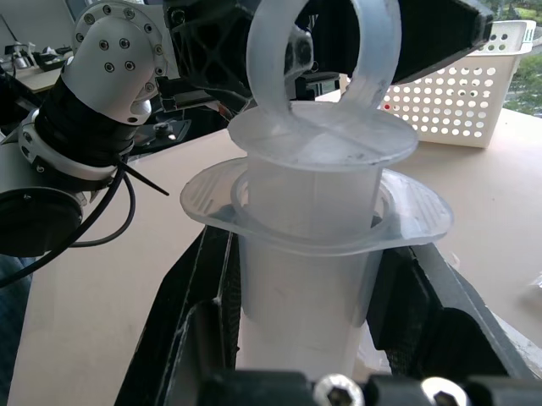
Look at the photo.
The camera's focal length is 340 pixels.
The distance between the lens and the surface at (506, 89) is 39.8 cm.
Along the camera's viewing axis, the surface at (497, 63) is 38.6 cm out.
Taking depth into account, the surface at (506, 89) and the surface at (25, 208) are 50.3 cm apart.
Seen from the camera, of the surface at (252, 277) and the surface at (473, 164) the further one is the surface at (473, 164).
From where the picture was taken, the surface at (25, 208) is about 22.0 cm away.
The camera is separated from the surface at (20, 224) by 22.4 cm.
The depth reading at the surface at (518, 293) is 27.0 cm.
